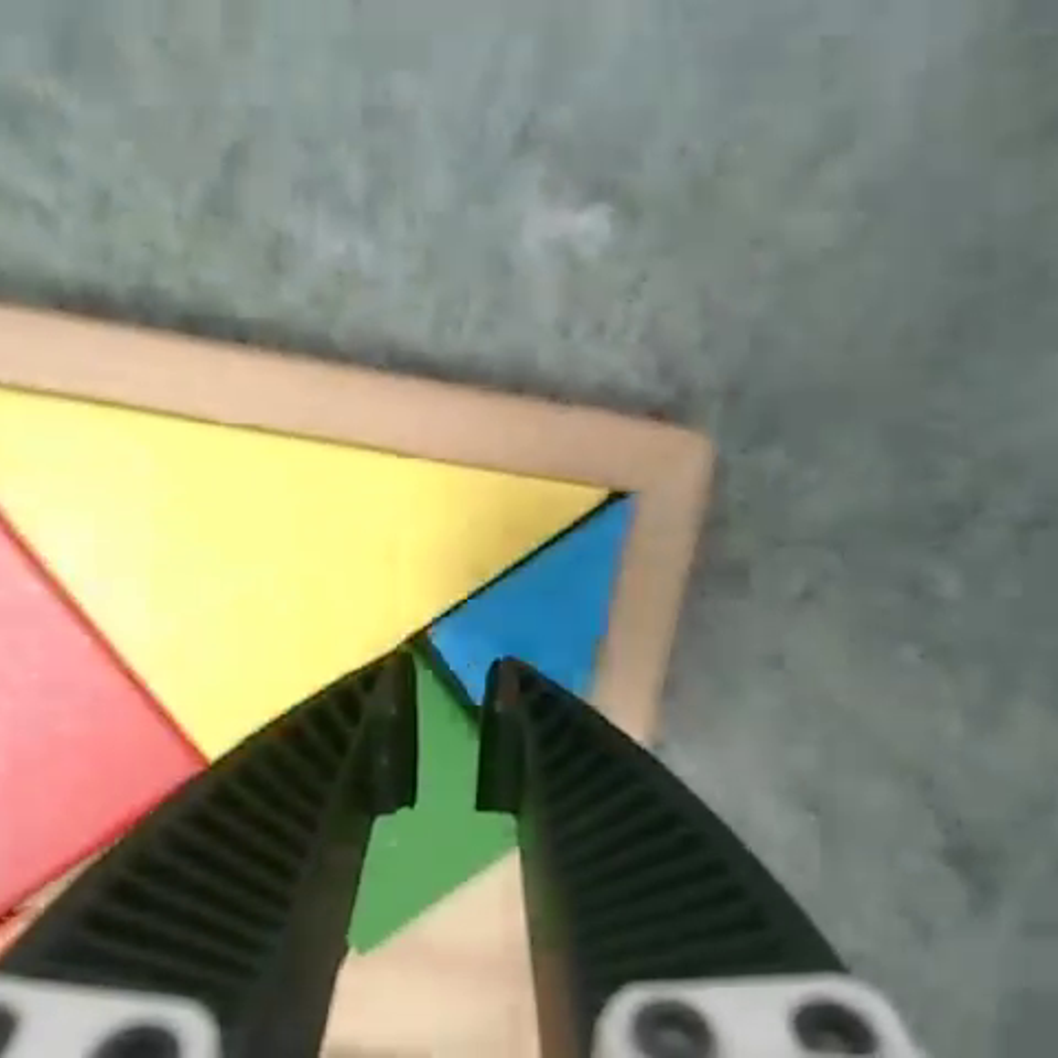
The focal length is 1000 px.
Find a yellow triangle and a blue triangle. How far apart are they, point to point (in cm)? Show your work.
Yellow triangle: at (250, 563), depth ≈ 14.0 cm
Blue triangle: at (543, 616), depth ≈ 14.1 cm
Offset in the image plane ≈ 4.2 cm
Depth offset = 14.1 - 14.0 = 0.1 cm
Straight-line distance = sqrt(offset in the image plane^2 + depth offset^2) = sqrt(4.2^2 + 0.1^2) = 4.2 cm
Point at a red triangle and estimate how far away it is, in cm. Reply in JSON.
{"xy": [18, 748], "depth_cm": 14.3}
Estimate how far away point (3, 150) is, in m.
0.139
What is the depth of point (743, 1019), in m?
0.073
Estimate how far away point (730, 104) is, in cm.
13.7
